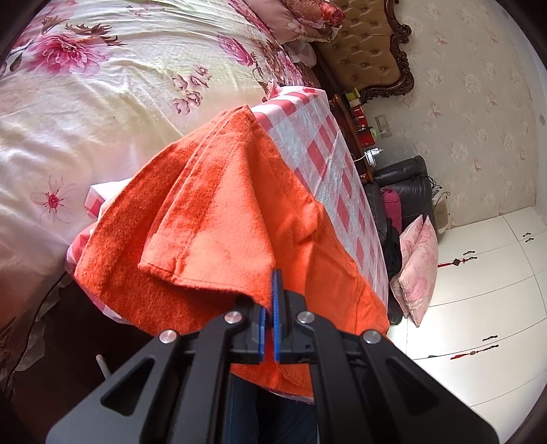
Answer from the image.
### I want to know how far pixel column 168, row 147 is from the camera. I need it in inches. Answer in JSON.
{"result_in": 4.7}

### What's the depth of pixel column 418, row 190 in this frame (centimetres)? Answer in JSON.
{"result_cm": 118.7}

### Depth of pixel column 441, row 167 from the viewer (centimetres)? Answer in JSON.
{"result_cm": 126.9}

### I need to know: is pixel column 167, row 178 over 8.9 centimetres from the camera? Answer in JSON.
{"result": true}

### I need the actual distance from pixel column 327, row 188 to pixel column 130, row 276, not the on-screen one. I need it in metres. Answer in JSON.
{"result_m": 0.306}

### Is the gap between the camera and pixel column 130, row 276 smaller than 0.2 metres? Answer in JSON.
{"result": true}

